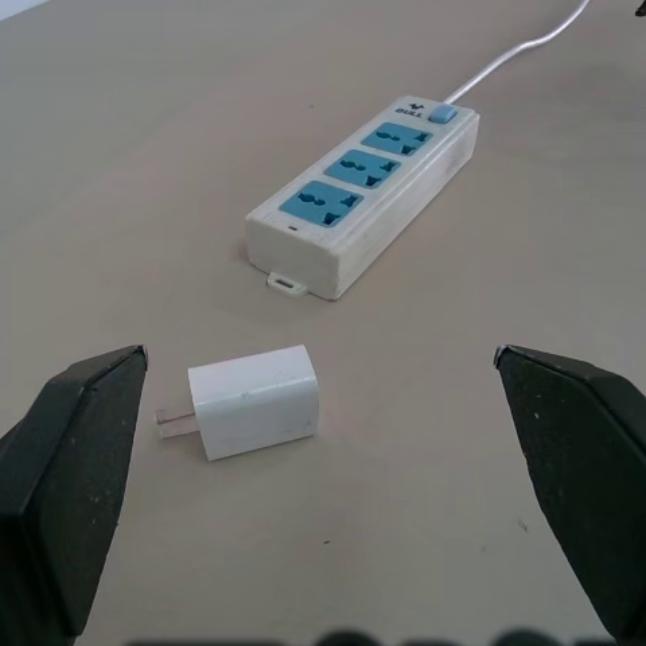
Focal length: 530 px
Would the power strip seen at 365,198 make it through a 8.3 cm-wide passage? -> yes
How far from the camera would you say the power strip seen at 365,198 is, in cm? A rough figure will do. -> 27 cm
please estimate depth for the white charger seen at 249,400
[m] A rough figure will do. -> 0.19 m
